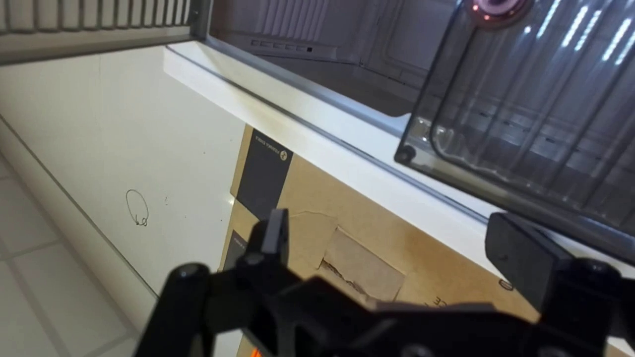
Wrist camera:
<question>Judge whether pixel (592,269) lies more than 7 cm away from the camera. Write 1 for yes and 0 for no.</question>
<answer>1</answer>
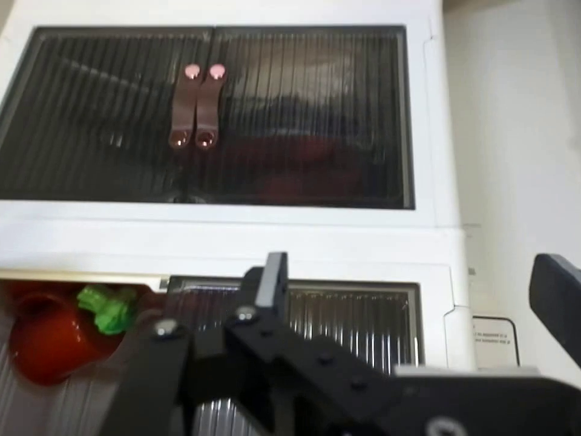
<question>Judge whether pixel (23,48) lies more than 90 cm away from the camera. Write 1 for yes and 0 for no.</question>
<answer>0</answer>
